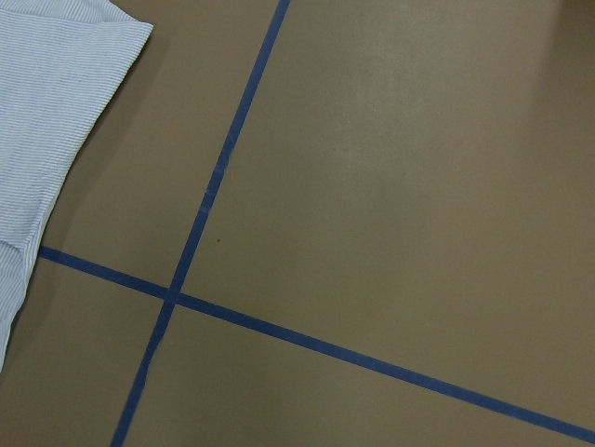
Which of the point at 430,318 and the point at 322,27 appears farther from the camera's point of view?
the point at 322,27

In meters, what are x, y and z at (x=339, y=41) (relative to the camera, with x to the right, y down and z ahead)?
(0.038, -0.167, 0.397)

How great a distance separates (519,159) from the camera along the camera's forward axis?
388 millimetres

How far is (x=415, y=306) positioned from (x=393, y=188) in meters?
0.104

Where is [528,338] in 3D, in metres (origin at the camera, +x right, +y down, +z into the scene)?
(0.197, 0.100, 0.368)

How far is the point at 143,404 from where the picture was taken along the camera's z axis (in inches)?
13.90

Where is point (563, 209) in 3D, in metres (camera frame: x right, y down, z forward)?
(0.237, -0.012, 0.383)

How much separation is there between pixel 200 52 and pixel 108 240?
0.614ft

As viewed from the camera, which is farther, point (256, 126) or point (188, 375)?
point (256, 126)

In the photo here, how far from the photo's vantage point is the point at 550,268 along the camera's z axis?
376 mm

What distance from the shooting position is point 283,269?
0.370 m

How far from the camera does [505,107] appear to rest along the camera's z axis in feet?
1.291

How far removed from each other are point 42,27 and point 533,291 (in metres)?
0.500

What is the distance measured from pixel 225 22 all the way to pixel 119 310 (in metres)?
0.273

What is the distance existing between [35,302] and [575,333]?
18.17 inches

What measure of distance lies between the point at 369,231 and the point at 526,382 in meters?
0.183

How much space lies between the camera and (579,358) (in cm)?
36.7

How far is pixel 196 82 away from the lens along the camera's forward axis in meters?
0.389

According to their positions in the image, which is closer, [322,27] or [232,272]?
[232,272]

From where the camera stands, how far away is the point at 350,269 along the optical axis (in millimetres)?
371

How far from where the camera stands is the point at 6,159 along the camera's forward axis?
37.4cm
